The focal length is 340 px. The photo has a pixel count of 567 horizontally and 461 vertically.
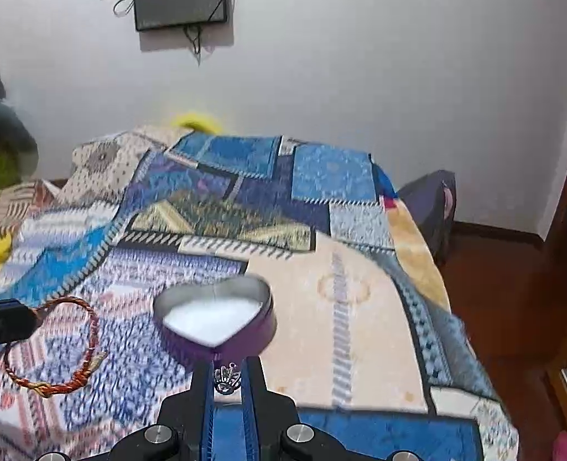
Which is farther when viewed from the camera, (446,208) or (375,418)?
(446,208)

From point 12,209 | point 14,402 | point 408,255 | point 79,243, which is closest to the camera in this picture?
point 14,402

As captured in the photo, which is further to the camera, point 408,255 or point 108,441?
point 408,255

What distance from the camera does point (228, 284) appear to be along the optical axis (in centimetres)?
30.1

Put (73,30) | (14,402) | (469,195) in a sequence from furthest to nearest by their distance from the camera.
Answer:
1. (469,195)
2. (73,30)
3. (14,402)

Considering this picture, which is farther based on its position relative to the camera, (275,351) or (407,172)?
(407,172)

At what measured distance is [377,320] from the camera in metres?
0.289

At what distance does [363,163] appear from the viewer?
81.3cm

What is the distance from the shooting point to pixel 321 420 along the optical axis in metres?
0.191

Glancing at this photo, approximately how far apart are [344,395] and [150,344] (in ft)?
0.546

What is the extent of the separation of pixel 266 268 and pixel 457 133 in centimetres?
155.1

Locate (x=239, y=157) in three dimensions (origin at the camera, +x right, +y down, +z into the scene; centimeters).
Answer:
(-10.8, -19.0, 86.9)

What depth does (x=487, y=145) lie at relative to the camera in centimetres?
153.0

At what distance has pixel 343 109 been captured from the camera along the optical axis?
1.477 meters

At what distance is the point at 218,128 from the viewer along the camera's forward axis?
1.512m

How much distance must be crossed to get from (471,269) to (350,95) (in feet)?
3.251

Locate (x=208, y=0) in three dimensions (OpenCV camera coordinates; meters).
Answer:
(-0.249, -0.964, 1.155)

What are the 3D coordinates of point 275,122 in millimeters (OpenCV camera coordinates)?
(-21, -494, 1508)

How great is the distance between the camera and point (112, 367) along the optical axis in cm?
23.3

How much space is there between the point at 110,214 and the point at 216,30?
1.106m

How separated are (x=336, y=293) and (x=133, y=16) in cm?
153.5

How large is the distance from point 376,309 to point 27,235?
68.1 cm

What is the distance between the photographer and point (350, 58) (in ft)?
4.458
